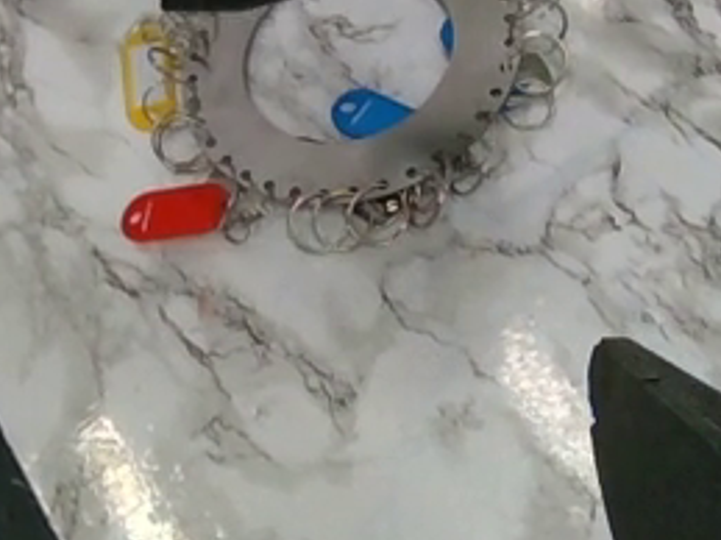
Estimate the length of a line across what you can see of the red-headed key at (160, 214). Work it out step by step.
True size ≈ 4.2 cm
Edge pixels: (124, 221), (226, 204)
Apparent size = sqrt((226 - 124)^2 + (221 - 204)^2) = 103 px
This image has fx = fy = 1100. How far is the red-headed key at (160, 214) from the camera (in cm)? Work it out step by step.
Depth = focal length * true size / apparent size = 1100 * 4.2 / 103 = 44.9 cm
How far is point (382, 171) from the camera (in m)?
0.412
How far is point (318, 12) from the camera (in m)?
0.459
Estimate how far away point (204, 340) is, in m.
0.411
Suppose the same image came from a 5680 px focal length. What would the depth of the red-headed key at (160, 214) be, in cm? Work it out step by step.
Depth = focal length * true size / apparent size = 5680 * 4.2 / 103 = 231.6 cm
